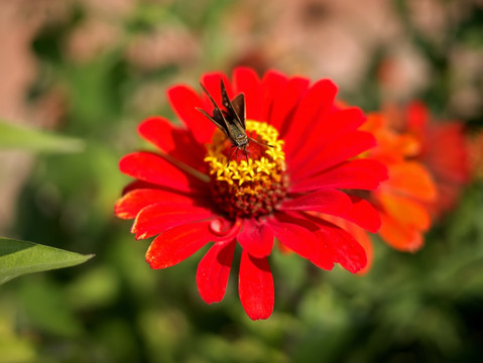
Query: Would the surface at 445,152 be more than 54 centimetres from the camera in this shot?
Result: nope
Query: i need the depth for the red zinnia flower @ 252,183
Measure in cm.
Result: 19.8
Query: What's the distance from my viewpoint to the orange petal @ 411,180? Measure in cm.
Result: 21.6
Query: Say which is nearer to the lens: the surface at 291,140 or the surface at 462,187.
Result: surface at 291,140
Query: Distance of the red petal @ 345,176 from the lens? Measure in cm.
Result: 18.4
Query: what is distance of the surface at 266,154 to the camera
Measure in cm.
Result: 19.9
